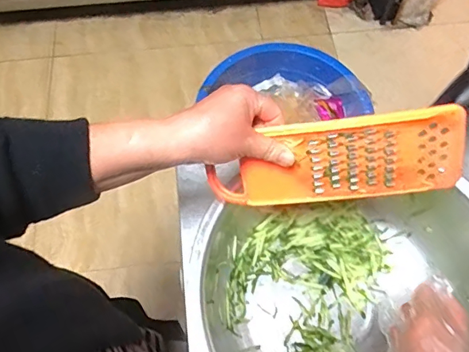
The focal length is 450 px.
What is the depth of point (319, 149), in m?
0.417
